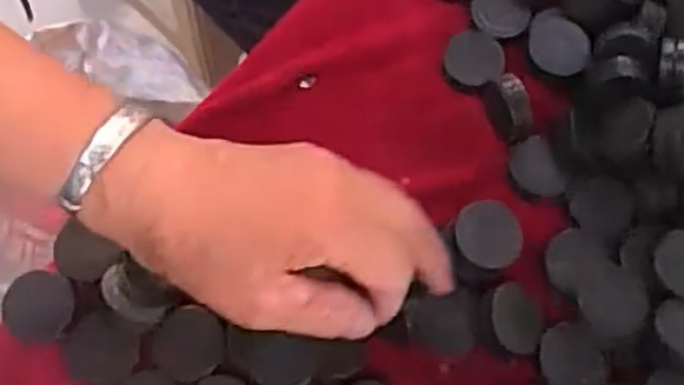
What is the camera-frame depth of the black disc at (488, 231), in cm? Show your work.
Opposite edges: (453, 235), (523, 235)
Real size across the view ≈ 3.4 cm
Size in pixels = 523 - 453 = 70 px
Focal length ≈ 820 px
Depth = focal length × real size / size in pixels = 820 × 3.4 / 70 = 39.8 cm
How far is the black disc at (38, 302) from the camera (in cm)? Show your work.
Opposite edges: (1, 306), (76, 306)
Real size across the view ≈ 3.6 cm
Size in pixels = 76 - 1 = 75 px
Depth = focal length × real size / size in pixels = 820 × 3.6 / 75 = 39.4 cm
